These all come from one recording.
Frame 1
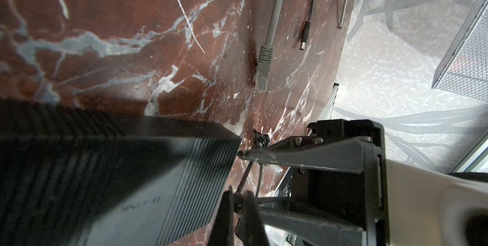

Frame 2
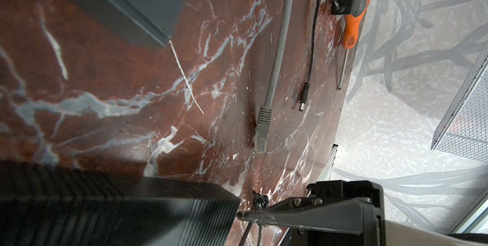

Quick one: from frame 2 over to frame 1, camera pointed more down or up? down
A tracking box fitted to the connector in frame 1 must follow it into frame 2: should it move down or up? down
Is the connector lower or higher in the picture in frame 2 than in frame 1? lower
